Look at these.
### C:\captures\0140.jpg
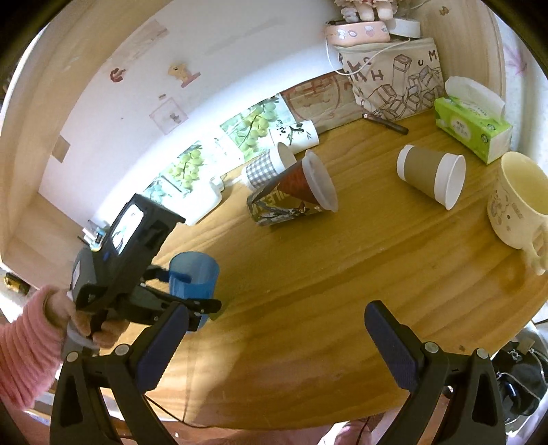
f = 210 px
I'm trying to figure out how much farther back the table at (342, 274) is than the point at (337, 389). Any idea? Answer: 66 mm
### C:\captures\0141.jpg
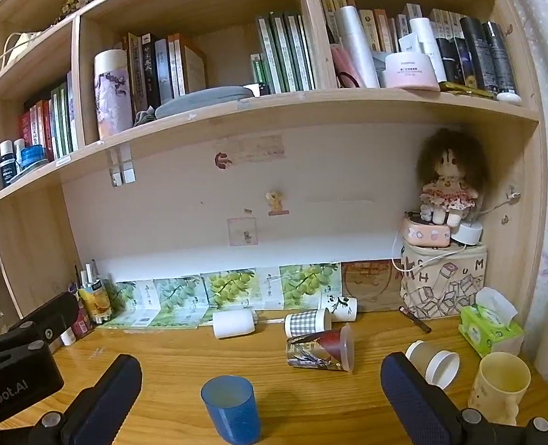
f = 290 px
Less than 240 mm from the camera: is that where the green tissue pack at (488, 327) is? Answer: no
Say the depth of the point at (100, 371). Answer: 496 mm
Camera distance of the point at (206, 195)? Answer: 700 mm
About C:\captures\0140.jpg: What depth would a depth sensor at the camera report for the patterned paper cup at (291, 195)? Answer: 256 mm
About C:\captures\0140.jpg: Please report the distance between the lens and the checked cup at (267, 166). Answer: 326 mm
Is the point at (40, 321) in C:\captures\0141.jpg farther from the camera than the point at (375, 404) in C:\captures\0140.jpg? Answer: no
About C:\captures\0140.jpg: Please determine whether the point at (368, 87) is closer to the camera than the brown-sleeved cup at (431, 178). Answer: no
